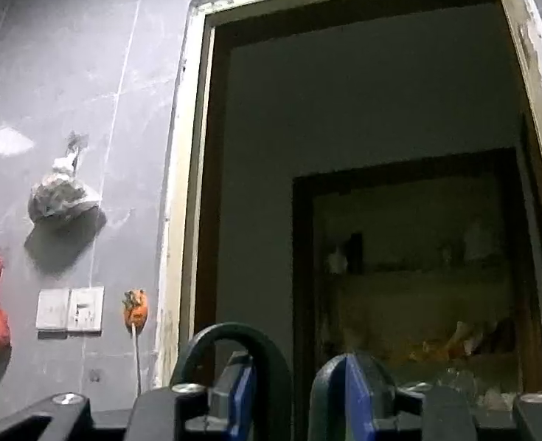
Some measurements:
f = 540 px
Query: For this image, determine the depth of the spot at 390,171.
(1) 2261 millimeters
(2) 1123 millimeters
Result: (1)
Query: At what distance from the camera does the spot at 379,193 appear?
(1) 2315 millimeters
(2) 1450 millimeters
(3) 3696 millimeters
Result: (1)
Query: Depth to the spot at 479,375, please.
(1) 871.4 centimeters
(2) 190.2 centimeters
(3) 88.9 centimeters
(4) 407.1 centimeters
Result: (2)
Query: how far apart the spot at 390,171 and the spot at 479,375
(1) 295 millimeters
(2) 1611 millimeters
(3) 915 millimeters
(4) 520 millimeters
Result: (3)
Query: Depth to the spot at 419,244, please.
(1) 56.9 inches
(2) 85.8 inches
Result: (2)
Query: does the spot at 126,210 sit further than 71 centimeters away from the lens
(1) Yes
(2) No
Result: (1)
